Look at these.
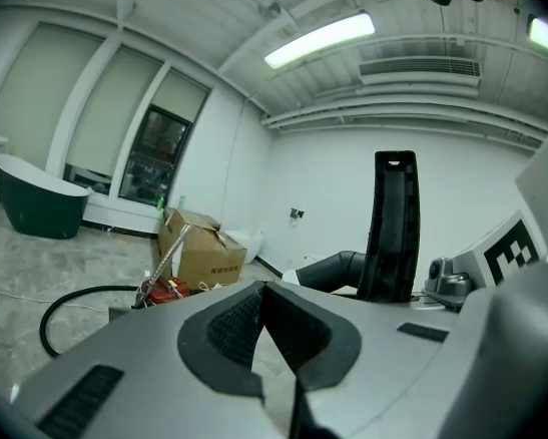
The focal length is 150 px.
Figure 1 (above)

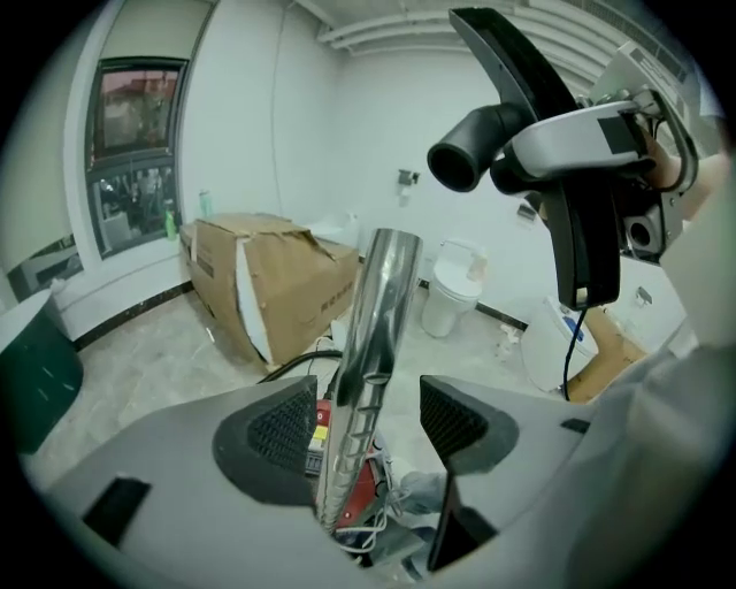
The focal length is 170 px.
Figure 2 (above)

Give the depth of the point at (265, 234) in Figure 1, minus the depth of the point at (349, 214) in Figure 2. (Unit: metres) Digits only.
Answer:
0.96
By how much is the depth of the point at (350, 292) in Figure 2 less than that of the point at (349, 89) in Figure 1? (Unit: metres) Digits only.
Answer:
0.27
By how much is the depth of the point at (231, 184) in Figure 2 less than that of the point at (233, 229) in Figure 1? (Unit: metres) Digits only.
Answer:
1.68
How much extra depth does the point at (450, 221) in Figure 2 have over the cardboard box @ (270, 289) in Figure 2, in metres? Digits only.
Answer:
0.90
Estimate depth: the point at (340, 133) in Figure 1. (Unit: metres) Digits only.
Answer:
1.99
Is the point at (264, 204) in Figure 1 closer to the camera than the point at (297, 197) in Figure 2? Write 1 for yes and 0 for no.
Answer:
0
